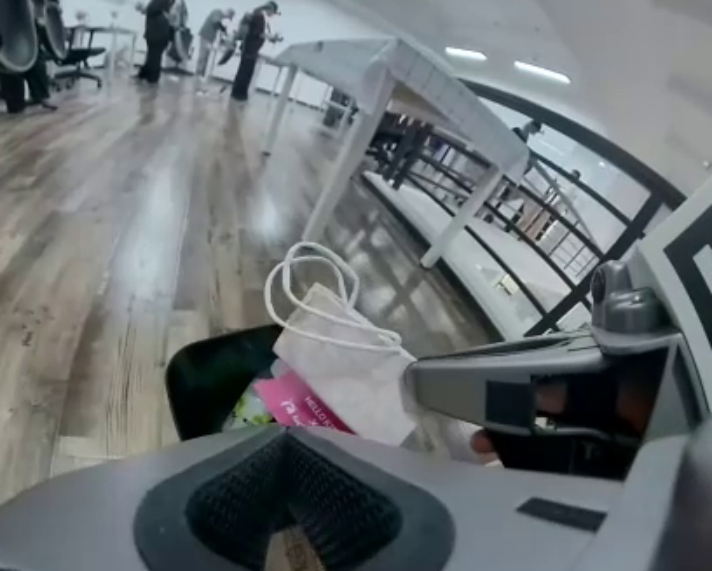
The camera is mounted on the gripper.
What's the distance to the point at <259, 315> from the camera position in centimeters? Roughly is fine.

The camera depth at the point at <259, 315> is 66 cm.

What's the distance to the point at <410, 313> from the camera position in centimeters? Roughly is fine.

The camera depth at the point at <410, 313> is 104 cm.

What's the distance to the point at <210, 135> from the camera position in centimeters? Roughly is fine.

The camera depth at the point at <210, 135> is 155 cm.

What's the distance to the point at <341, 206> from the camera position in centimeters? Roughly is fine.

The camera depth at the point at <341, 206> is 152 cm.

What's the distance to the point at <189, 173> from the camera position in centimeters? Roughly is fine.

The camera depth at the point at <189, 173> is 104 cm.

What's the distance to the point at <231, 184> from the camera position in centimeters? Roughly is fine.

The camera depth at the point at <231, 184> is 113 cm.

